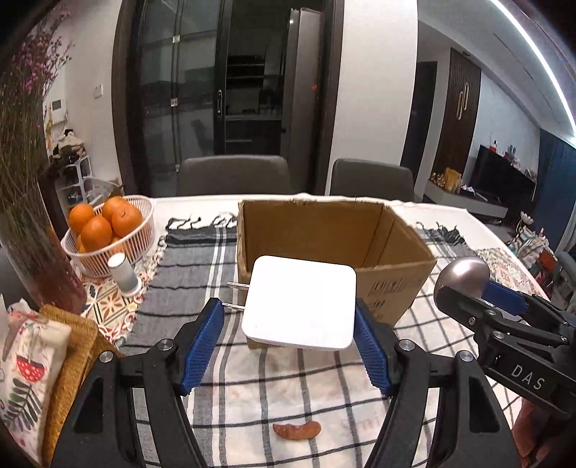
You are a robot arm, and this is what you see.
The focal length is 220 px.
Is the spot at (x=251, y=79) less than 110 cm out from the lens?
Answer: no
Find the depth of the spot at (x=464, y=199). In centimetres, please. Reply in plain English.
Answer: The depth of the spot at (x=464, y=199) is 210.9 cm.
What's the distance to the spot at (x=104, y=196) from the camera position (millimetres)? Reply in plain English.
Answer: The spot at (x=104, y=196) sits 1185 mm from the camera.
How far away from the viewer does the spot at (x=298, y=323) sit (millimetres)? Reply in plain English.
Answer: Seen from the camera, the spot at (x=298, y=323) lies at a depth of 99 mm.
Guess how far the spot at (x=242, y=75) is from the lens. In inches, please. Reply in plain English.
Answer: The distance between the lens and the spot at (x=242, y=75) is 99.5 in.
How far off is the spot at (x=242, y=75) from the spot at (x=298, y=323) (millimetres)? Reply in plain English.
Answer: Measured point to point, the spot at (x=298, y=323) and the spot at (x=242, y=75) are 3573 mm apart.
